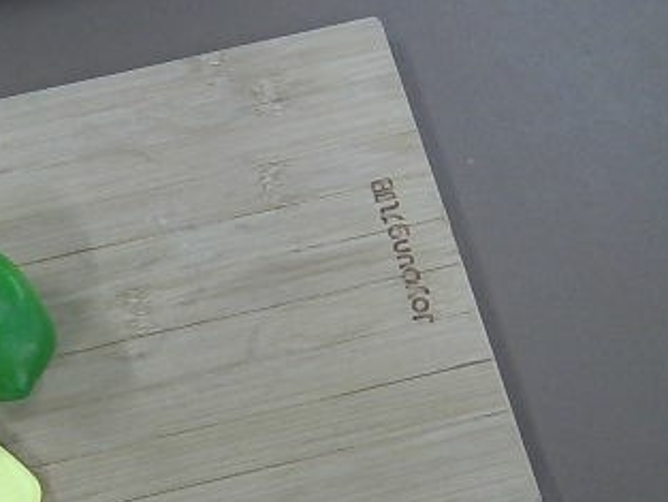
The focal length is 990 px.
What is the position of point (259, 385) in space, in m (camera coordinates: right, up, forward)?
(-0.031, -0.057, 0.417)

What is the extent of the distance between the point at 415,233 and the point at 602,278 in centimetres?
8.9

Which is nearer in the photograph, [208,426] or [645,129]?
[208,426]

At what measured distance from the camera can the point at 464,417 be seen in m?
0.419

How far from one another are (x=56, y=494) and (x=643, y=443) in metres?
0.250

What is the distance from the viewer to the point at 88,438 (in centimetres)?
40.1

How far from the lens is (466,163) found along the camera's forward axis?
1.589 ft

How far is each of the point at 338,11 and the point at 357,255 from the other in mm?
138

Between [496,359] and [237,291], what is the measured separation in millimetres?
118

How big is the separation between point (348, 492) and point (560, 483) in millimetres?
92

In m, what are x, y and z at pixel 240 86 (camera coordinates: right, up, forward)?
(-0.045, 0.077, 0.475)

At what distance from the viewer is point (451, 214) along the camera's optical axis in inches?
18.64

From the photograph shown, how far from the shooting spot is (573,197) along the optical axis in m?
0.482

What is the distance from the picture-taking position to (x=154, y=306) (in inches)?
16.81

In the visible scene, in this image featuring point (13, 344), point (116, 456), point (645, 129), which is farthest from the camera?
point (645, 129)

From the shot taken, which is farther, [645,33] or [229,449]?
[645,33]

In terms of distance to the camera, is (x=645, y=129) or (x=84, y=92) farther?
(x=645, y=129)

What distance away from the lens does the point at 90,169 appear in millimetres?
451

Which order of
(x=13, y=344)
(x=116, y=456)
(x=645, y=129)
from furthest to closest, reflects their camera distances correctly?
1. (x=645, y=129)
2. (x=116, y=456)
3. (x=13, y=344)

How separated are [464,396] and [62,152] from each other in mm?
211

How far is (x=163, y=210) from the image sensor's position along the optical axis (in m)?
0.446

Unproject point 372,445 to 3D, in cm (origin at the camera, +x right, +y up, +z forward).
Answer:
(1.6, -8.1, 41.1)

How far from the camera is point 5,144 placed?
1.484 ft
